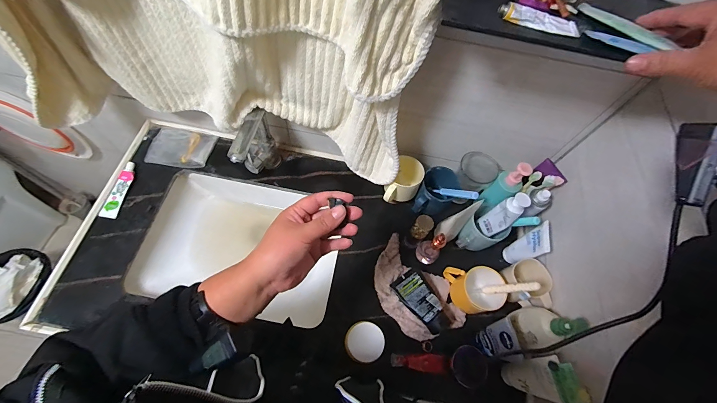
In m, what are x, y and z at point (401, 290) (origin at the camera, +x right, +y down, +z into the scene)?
(0.087, 0.182, 0.623)

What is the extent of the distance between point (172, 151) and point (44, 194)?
40.60 inches

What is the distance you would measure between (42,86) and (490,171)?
0.911 m

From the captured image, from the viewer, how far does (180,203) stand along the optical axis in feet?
2.562

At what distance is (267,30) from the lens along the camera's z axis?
0.426 m

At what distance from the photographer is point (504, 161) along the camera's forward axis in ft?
2.308

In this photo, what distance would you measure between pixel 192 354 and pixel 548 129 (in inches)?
27.41

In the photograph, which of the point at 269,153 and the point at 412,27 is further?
the point at 269,153

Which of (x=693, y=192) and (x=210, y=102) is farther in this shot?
(x=210, y=102)

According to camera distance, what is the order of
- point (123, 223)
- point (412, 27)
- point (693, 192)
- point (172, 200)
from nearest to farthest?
point (693, 192) < point (412, 27) < point (123, 223) < point (172, 200)

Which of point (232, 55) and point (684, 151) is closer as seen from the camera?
point (684, 151)

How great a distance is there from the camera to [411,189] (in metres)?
0.706

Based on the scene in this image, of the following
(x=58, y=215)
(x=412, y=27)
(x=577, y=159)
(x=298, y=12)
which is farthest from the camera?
(x=58, y=215)

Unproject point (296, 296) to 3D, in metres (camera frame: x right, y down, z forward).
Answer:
(-0.157, 0.241, 0.780)

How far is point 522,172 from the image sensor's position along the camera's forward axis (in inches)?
23.58

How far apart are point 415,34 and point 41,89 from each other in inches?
26.74

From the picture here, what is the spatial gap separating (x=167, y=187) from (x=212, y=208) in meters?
0.129

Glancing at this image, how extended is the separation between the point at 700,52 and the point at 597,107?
0.965ft

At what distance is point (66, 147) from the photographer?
38.36 inches

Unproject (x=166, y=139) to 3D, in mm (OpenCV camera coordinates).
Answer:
(-479, -155, 766)

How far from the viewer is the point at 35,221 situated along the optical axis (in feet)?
4.290

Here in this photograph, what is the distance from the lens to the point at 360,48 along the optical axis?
38.2cm

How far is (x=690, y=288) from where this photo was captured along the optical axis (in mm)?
259
